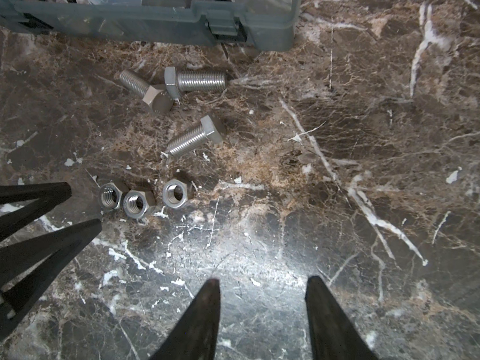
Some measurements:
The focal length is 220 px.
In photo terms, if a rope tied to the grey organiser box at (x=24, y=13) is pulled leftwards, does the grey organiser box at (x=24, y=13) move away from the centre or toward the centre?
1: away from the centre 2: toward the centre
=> 1
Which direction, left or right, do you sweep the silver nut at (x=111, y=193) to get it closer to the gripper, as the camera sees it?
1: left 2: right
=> 2
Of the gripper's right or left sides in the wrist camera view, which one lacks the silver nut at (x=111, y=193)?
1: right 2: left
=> 1
